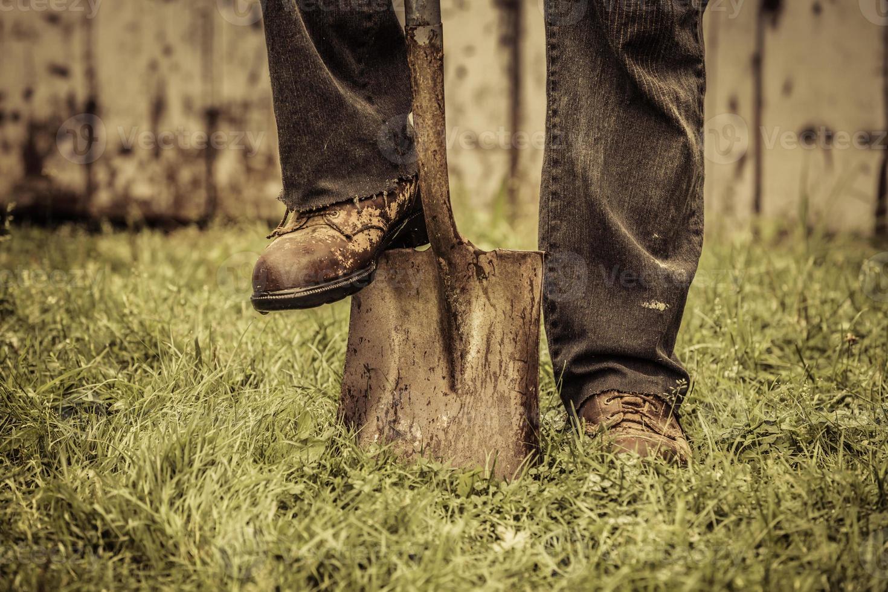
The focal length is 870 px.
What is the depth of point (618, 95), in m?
1.06
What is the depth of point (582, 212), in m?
1.07
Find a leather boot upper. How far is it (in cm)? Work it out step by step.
Location: (637, 424)
Edges: (583, 403), (690, 448)
Size in pixels = √((690 − 583)² + (448 − 403)²) = 116 px
True size ≈ 13.9 cm
Depth = focal length × true size ÷ size in pixels = 870 × 13.9 ÷ 116 = 104.2 cm
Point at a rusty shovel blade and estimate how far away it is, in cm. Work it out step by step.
Location: (428, 370)
Edges: (442, 459), (476, 251)
Size in pixels = √((476 − 442)² + (459 − 251)²) = 211 px
True size ≈ 25.4 cm
Depth = focal length × true size ÷ size in pixels = 870 × 25.4 ÷ 211 = 104.7 cm
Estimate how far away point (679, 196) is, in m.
1.08
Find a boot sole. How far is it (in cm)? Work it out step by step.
Location: (344, 283)
Edges: (262, 313), (425, 230)
Size in pixels = √((425 − 262)² + (313 − 230)²) = 183 px
True size ≈ 21.4 cm
Depth = focal length × true size ÷ size in pixels = 870 × 21.4 ÷ 183 = 101.7 cm
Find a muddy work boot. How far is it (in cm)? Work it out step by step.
Location: (334, 249)
Edges: (250, 299), (421, 203)
Size in pixels = √((421 − 250)² + (299 − 203)²) = 196 px
True size ≈ 23.2 cm
Depth = focal length × true size ÷ size in pixels = 870 × 23.2 ÷ 196 = 103.0 cm
